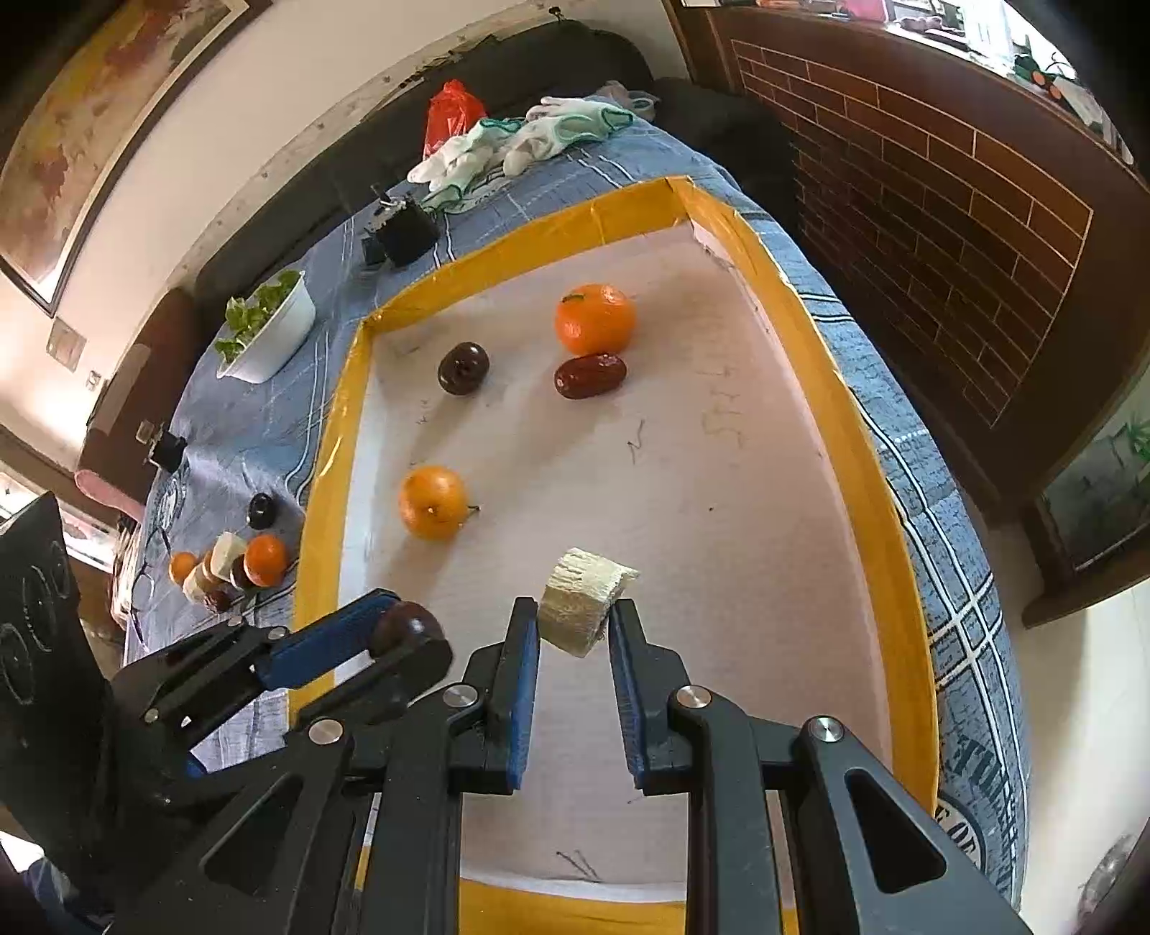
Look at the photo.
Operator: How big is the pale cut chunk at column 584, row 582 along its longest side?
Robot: 27 mm
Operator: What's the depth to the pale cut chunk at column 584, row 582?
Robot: 112 mm
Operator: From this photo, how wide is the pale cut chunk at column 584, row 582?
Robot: 17 mm
